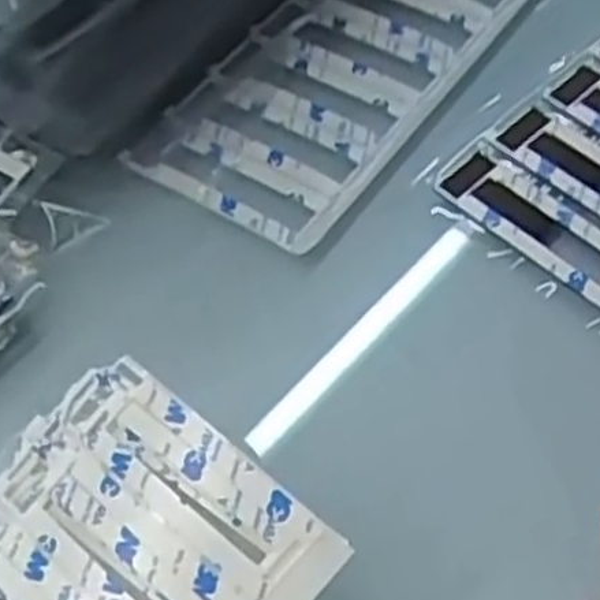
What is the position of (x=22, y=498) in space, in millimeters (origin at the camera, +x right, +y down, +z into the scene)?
(-83, 60, 297)

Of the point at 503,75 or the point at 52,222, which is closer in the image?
the point at 52,222

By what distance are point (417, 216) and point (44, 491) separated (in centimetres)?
18.1

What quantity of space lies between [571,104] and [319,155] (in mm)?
104

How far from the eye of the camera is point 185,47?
420 mm

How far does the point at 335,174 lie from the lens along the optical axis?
399mm

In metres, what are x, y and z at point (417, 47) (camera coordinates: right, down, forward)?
(0.051, -0.107, 0.429)

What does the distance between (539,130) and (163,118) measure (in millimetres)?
154

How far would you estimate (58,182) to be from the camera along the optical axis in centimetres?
39.2

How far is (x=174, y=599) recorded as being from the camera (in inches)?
10.59

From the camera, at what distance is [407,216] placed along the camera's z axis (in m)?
0.39

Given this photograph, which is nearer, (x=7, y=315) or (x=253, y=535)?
(x=253, y=535)

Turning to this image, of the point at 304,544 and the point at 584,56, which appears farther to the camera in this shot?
the point at 584,56

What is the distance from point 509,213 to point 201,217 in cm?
11.8

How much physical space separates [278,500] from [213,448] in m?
0.03

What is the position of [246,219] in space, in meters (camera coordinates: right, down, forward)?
(-0.020, -0.031, 0.387)

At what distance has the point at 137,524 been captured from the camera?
0.918 feet

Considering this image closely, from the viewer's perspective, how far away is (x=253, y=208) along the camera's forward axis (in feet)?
1.28

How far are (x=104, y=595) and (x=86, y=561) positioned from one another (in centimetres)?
1.2

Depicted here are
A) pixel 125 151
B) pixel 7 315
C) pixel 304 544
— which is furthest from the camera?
pixel 125 151

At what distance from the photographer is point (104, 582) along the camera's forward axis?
27.5cm

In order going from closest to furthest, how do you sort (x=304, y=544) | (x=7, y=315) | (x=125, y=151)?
1. (x=304, y=544)
2. (x=7, y=315)
3. (x=125, y=151)

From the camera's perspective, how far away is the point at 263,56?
43.0cm
